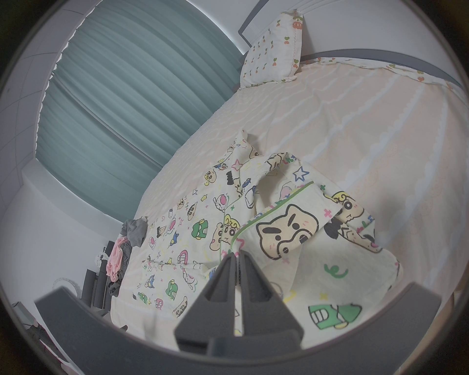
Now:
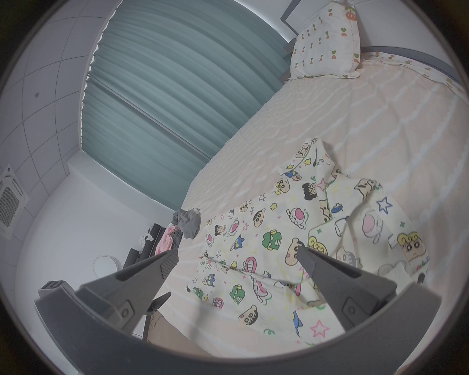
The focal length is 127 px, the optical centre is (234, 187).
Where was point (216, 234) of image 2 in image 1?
[158, 235]
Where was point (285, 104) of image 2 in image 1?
[229, 110]
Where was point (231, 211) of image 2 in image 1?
[171, 210]
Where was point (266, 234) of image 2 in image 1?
[195, 224]
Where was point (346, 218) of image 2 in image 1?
[253, 188]
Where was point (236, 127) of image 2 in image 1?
[188, 134]
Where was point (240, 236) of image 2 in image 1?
[176, 232]
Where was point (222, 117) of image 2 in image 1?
[175, 125]
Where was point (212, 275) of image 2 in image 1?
[152, 276]
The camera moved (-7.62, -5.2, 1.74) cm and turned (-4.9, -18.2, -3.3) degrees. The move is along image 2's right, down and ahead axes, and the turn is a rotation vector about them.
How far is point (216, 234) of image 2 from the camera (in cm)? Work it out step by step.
In image 1: (158, 235)
Lens distortion: too large to triangulate
Depth ≈ 46.5 cm
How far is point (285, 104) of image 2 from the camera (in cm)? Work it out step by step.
In image 1: (229, 110)
Lens distortion: too large to triangulate
Depth ≈ 61.6 cm
